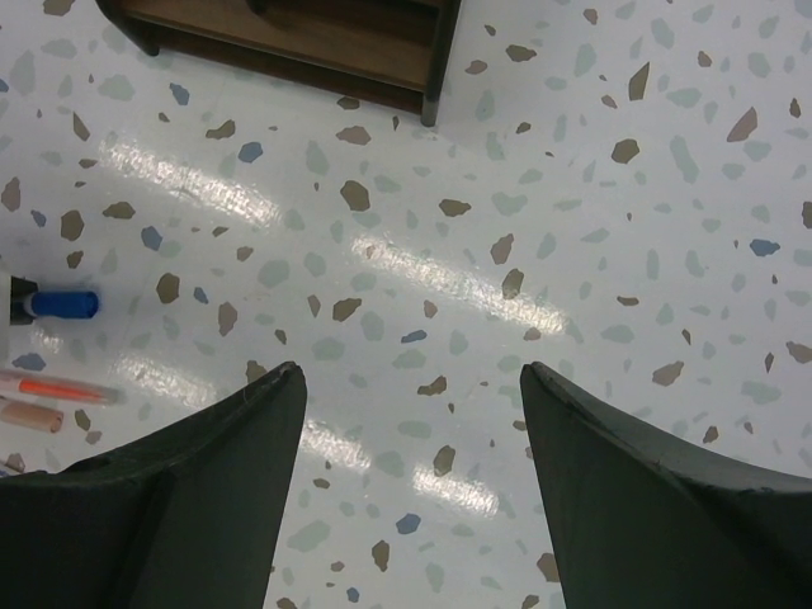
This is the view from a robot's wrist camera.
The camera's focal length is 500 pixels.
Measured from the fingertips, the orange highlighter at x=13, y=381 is 0.285 m away.
